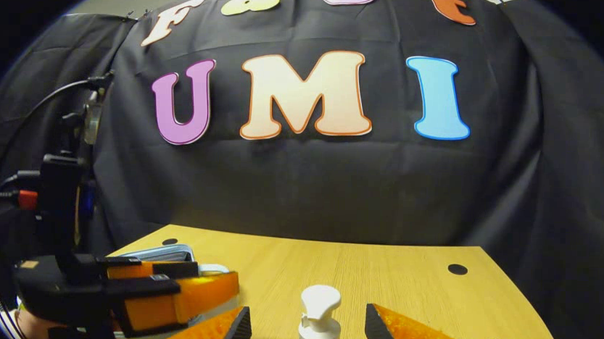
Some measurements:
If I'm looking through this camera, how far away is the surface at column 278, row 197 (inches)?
Close to 26.2 in.
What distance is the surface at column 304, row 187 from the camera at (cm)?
That's 64.5 cm.
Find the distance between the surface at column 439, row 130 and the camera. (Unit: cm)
It's roughly 54.7 cm from the lens.
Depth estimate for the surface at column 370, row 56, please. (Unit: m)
Close to 0.602 m.
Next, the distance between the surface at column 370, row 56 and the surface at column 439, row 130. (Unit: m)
They're about 0.315 m apart.
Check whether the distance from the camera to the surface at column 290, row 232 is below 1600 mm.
yes
